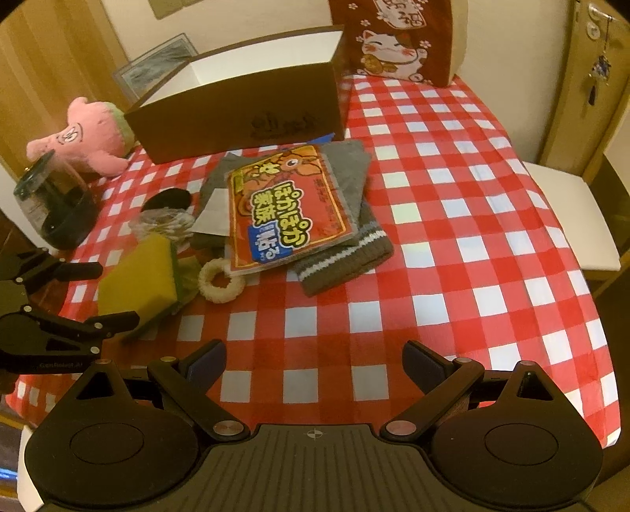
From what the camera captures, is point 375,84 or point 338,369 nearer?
point 338,369

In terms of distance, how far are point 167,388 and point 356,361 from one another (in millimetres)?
167

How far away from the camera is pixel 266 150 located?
1.282ft

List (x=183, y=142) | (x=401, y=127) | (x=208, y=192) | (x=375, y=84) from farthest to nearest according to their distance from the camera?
(x=375, y=84) → (x=183, y=142) → (x=401, y=127) → (x=208, y=192)

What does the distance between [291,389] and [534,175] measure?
929 mm

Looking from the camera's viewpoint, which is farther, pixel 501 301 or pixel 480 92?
pixel 480 92

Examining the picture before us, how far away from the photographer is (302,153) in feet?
0.959

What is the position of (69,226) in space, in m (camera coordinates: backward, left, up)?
(-0.352, 0.396, 0.075)

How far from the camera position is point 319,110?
0.333 metres

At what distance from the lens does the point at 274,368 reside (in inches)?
8.90

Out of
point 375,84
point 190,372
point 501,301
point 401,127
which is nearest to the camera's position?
point 190,372

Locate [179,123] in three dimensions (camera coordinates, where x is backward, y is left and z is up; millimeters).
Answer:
(-366, 199, 223)

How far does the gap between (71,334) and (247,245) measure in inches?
6.46

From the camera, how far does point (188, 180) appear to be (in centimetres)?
39.8

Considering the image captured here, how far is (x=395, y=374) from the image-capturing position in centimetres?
20.4

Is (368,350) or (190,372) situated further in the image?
(368,350)

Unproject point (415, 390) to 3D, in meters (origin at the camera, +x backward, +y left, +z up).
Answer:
(-0.193, -0.075, -0.086)

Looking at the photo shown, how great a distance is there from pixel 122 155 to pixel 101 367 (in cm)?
58.3

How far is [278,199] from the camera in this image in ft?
0.867

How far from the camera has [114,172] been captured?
0.455 metres

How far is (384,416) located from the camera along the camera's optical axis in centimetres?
18.8

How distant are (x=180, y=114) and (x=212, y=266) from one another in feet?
0.840

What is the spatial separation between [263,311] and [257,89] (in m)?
0.270
